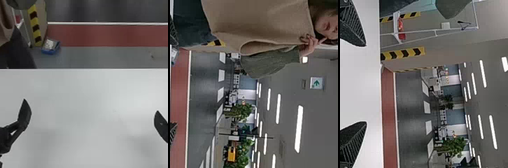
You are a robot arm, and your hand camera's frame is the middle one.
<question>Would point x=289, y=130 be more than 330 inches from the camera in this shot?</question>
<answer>No</answer>
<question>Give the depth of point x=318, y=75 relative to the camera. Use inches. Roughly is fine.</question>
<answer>Approximately 134 inches</answer>
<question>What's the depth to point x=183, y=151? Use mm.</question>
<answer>Approximately 2894 millimetres</answer>
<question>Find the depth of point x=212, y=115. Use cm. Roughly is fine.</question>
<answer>Approximately 569 centimetres</answer>
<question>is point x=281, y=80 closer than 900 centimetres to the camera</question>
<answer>Yes</answer>
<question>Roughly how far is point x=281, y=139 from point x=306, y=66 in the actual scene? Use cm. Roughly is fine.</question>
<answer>Approximately 313 centimetres</answer>
